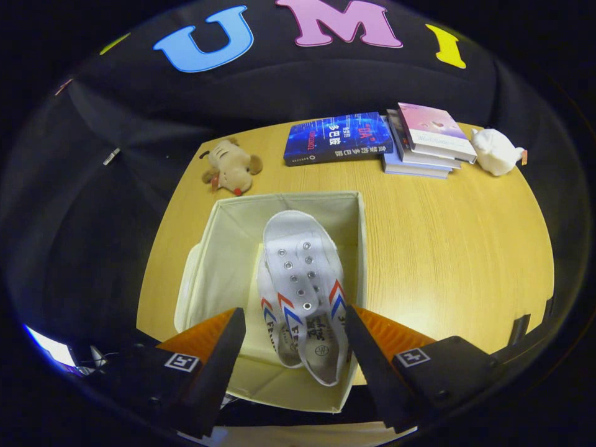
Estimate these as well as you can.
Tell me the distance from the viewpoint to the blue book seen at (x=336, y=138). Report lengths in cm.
45.1
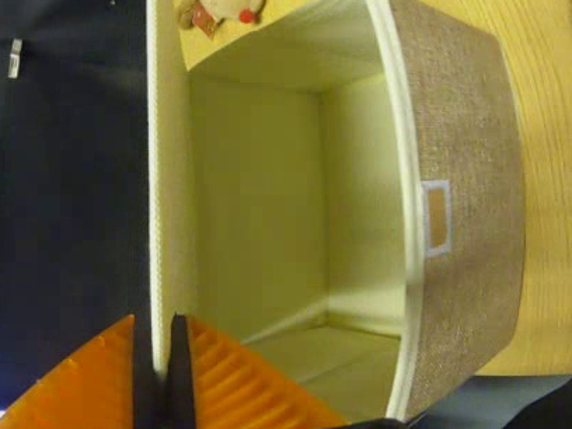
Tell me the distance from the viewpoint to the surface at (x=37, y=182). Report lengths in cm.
91.8
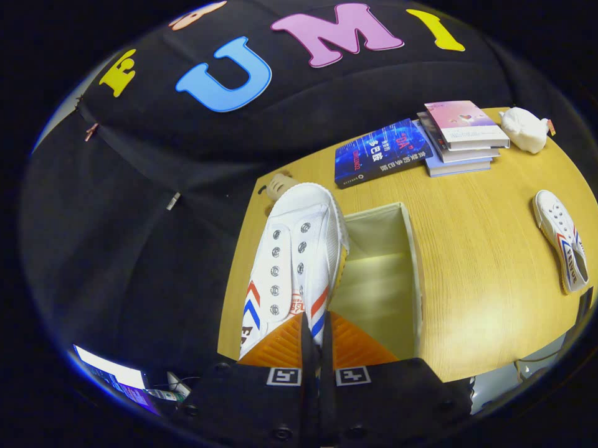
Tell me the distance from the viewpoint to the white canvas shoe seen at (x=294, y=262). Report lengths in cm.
15.4
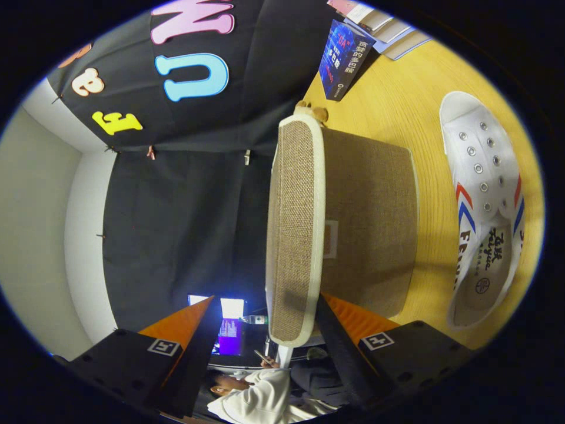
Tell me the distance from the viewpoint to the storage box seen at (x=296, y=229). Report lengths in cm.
14.1
